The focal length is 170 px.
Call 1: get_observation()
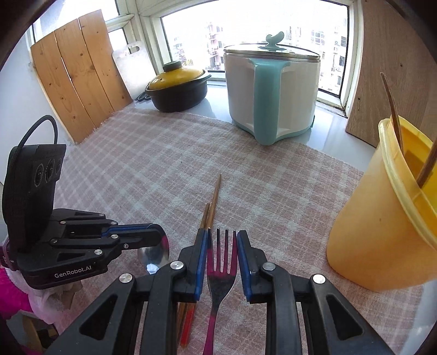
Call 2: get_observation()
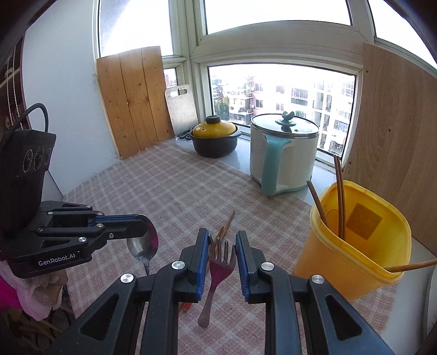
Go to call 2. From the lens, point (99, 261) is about 26.2 centimeters away.
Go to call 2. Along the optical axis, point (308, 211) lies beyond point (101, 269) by 8.3 centimeters.
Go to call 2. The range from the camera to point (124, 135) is 57.6 centimeters.
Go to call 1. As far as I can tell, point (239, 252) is 9.7 centimeters from the camera.
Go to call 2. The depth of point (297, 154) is 31.5 centimeters.
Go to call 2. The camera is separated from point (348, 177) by 34.4 centimeters.
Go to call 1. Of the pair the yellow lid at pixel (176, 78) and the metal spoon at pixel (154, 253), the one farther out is the yellow lid.
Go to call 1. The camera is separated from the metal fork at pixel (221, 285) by 11.4 centimeters.
